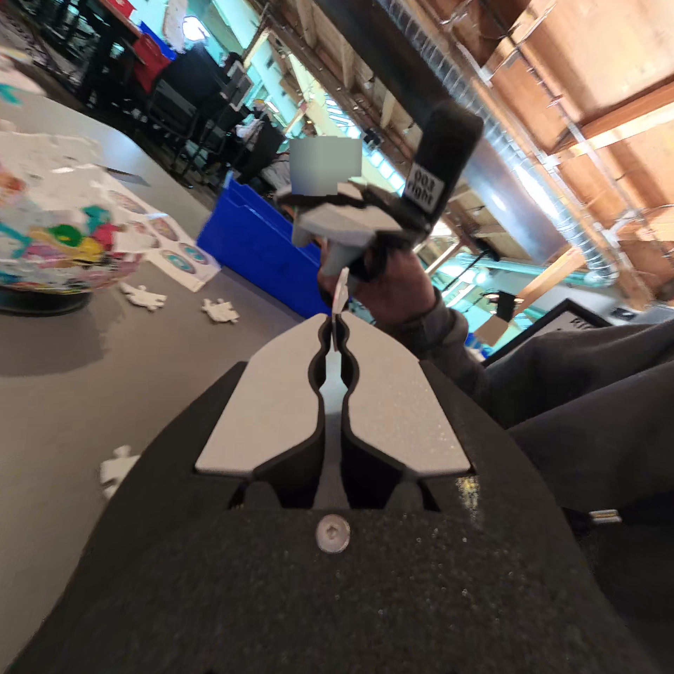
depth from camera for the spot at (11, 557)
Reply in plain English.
Relative to the camera, the spot at (11, 557) sits at a depth of 0.113 m.

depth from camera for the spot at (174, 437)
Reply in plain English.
Relative to the camera, the spot at (174, 437) sits at a depth of 0.070 m.

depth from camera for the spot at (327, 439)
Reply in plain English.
Relative to the camera, the spot at (327, 439) sits at a depth of 0.327 m.

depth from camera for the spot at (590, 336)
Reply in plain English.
Relative to the camera, the spot at (590, 336) sits at a depth of 0.352 m.

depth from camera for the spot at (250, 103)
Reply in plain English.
Relative to the camera, the spot at (250, 103) sits at a depth of 4.115 m.

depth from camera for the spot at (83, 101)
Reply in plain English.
Relative to the camera, the spot at (83, 101) sits at a depth of 2.439 m.

